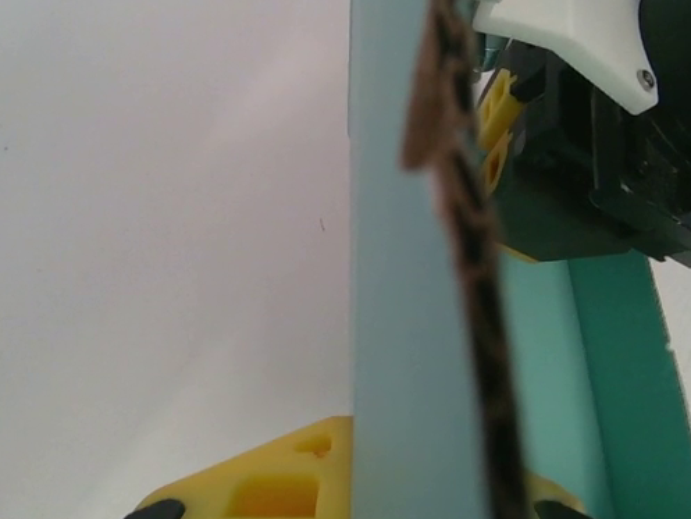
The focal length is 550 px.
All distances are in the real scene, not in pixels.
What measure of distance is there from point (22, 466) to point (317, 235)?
0.18 metres

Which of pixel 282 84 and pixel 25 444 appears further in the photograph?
pixel 282 84

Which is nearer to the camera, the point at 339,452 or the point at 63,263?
the point at 339,452

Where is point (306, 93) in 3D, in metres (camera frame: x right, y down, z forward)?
(-0.025, -0.105, 0.343)

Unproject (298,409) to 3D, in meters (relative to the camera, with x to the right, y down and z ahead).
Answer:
(-0.024, 0.075, 0.276)

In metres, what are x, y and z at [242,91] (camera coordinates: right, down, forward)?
(-0.065, -0.107, 0.343)

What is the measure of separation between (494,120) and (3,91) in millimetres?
319

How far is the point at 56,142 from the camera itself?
327 millimetres

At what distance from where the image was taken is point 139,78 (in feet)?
1.13

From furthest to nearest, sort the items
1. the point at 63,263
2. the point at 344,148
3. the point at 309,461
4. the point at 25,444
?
1. the point at 344,148
2. the point at 63,263
3. the point at 25,444
4. the point at 309,461

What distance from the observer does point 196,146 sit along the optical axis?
1.076ft

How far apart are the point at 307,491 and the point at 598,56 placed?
0.391 ft

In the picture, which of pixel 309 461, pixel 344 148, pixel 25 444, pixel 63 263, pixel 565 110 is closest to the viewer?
pixel 309 461

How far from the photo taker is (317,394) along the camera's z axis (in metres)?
0.28

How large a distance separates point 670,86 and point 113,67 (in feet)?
1.06

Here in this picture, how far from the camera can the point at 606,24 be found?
0.14 m

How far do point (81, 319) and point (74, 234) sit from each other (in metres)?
0.05

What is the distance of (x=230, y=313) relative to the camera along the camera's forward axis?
11.51 inches

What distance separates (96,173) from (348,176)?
0.15 m

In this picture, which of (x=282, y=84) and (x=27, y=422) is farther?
(x=282, y=84)

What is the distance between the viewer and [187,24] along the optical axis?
36.1 cm

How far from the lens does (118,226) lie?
12.15 inches

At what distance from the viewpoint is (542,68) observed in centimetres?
15.0
